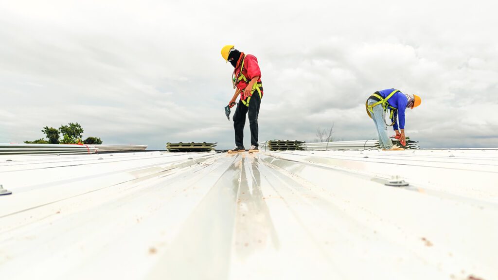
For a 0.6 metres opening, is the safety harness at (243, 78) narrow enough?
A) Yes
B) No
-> A
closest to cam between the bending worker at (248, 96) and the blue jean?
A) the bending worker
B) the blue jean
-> A
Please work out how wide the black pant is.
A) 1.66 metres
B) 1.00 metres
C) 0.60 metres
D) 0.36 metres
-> D
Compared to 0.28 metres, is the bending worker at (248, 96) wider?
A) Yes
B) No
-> A
